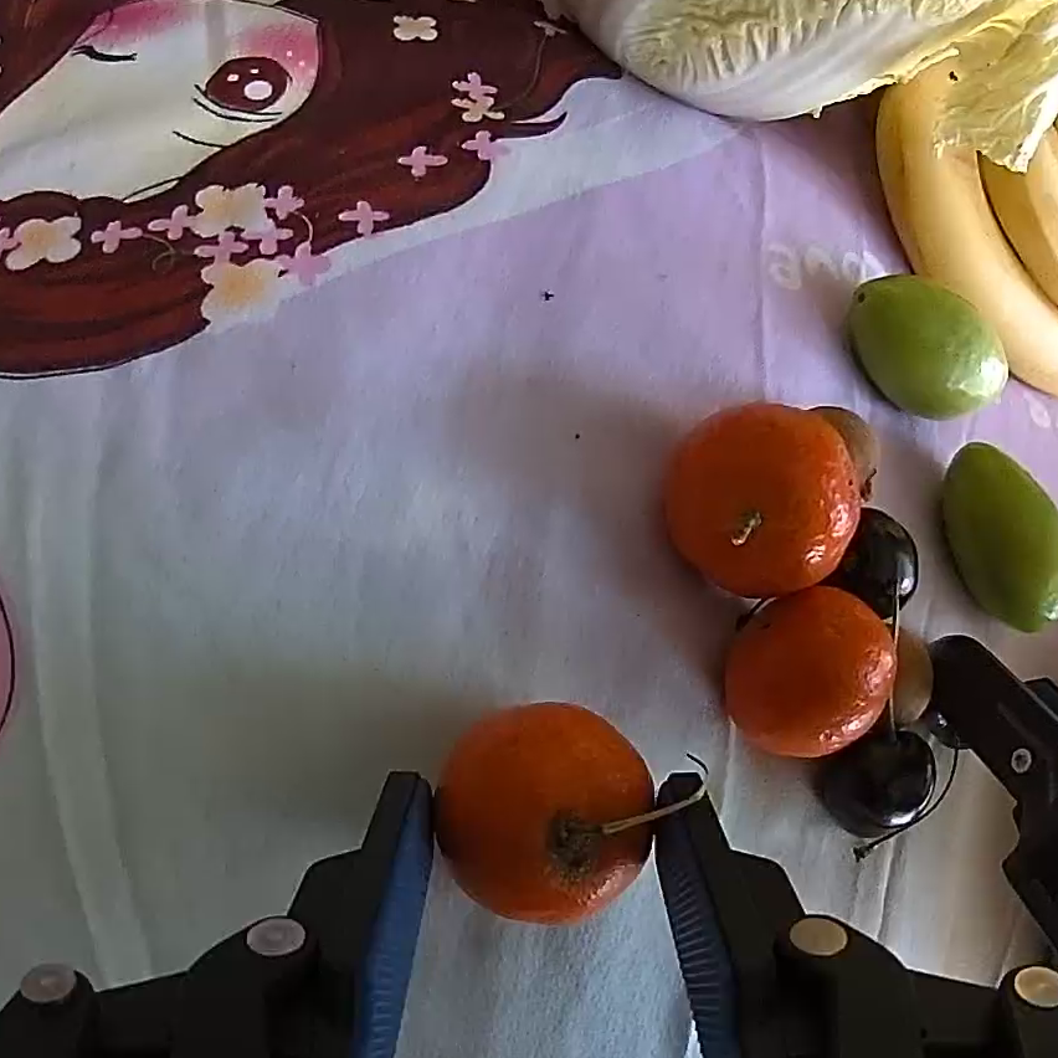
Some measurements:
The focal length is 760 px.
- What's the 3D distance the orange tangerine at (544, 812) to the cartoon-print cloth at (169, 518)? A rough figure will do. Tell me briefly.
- Around 0.08 metres, point to point.
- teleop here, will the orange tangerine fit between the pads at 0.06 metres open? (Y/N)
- Y
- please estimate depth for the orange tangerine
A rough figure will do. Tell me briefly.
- I'd say 0.11 metres.
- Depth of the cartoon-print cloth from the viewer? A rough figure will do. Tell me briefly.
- That's 0.13 metres.
